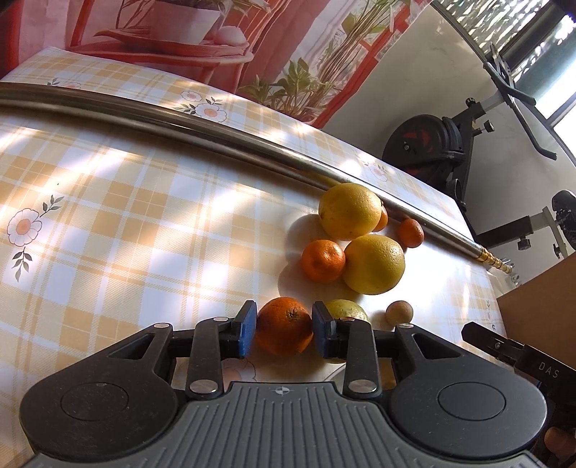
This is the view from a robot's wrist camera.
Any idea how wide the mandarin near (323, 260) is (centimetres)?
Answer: 3.6 cm
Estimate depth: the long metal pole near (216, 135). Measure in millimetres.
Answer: 225 mm
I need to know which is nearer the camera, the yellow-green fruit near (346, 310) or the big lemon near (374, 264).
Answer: the yellow-green fruit
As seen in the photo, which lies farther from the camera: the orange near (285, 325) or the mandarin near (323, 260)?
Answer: the mandarin
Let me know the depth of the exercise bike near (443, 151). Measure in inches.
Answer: 38.5 in
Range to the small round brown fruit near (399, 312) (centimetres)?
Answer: 22.9 cm
